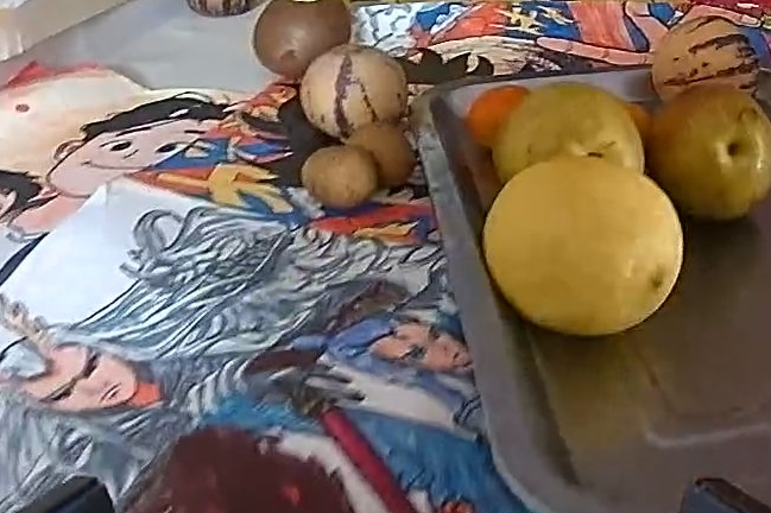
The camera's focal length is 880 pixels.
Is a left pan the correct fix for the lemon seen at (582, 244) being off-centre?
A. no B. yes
A
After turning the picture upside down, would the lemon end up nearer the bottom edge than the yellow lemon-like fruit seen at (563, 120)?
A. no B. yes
A
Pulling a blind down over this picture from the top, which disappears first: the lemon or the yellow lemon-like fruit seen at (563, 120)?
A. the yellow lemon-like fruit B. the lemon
A
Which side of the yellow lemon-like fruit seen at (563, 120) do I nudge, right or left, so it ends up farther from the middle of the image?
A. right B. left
B
